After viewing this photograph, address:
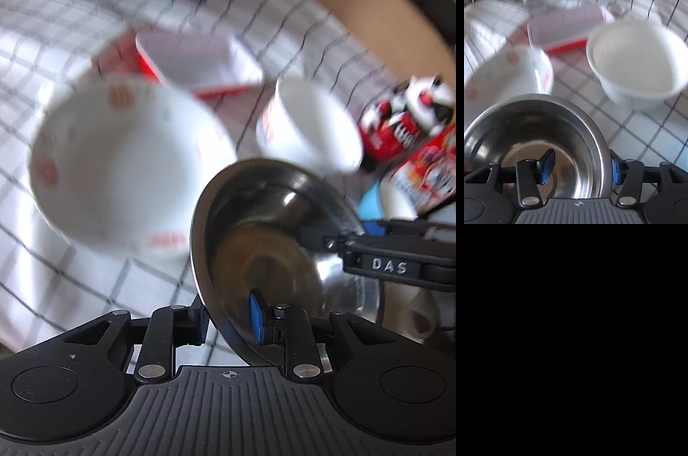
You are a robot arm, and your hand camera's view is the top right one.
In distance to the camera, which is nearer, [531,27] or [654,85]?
[654,85]

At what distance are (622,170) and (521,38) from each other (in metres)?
0.355

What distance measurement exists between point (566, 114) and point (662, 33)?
0.203 meters

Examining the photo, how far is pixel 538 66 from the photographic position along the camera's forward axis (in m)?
0.286

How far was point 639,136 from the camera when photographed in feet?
0.753

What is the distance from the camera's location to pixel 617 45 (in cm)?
25.0

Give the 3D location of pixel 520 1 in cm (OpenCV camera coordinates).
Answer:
(-19.2, -38.0, 45.2)

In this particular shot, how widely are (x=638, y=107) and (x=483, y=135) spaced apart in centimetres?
20.6

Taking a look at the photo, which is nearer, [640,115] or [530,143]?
[530,143]

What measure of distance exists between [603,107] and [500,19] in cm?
36.9

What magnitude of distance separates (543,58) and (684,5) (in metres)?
0.321

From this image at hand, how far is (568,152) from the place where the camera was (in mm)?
151

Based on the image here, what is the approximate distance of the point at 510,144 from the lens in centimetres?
16.0

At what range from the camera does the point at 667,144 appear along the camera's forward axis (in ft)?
0.713

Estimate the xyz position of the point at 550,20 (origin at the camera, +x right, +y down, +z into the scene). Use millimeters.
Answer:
(-61, -218, 348)

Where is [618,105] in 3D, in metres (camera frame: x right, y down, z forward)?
(0.067, -0.010, 0.255)

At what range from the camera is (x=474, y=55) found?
36.9 cm

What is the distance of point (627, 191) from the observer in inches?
2.39

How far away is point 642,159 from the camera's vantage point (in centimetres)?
21.3

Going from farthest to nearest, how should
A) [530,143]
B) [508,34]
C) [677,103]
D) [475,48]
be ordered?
[475,48] > [508,34] > [677,103] > [530,143]

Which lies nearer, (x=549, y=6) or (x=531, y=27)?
(x=531, y=27)

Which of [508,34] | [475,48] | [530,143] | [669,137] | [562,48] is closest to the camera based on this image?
[530,143]

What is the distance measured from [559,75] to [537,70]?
4.3 cm
